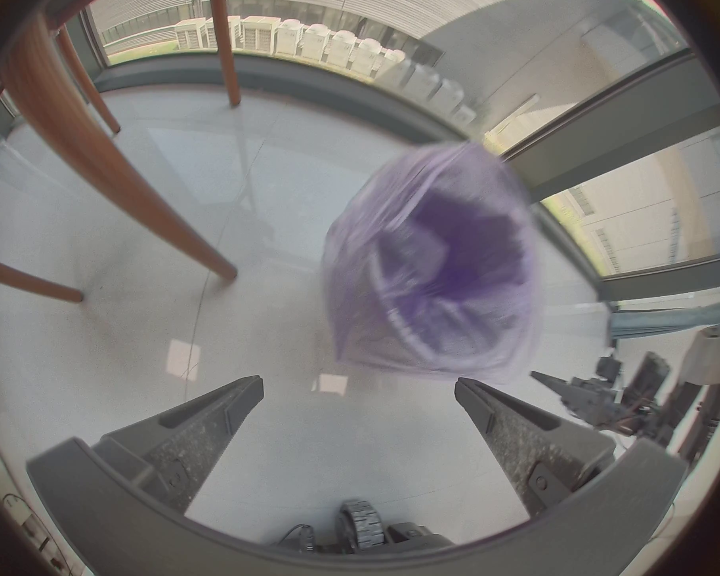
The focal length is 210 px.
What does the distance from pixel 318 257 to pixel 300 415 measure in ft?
0.973

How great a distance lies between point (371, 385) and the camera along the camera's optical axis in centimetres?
38.6

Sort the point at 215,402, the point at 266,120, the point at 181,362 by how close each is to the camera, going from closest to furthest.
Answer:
the point at 215,402 < the point at 181,362 < the point at 266,120

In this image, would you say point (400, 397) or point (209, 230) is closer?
point (209, 230)

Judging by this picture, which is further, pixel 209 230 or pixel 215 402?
pixel 209 230

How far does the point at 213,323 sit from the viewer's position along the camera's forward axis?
0.302 meters

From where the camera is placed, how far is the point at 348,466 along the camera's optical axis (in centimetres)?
35.1

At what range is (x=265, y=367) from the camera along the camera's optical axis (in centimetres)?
32.4

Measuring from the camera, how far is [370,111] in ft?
1.318

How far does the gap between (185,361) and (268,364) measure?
0.496 feet

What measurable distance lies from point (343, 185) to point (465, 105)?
406 mm

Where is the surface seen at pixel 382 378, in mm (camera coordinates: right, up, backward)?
(45, -183, -395)

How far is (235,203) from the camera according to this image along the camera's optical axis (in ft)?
1.093

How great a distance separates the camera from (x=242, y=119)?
1.109 ft

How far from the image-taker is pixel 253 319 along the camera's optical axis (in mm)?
327

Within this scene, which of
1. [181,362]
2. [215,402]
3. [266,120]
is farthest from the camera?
[266,120]

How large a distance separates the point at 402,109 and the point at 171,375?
2.520 ft

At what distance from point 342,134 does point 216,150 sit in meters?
0.284

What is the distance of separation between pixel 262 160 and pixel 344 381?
0.470 metres

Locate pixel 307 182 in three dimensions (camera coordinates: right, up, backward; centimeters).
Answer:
(-10.5, 21.3, -38.0)

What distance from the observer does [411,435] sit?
40.5cm

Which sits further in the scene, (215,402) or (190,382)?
(190,382)

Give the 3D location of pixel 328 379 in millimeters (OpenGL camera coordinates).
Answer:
(-57, -170, -360)
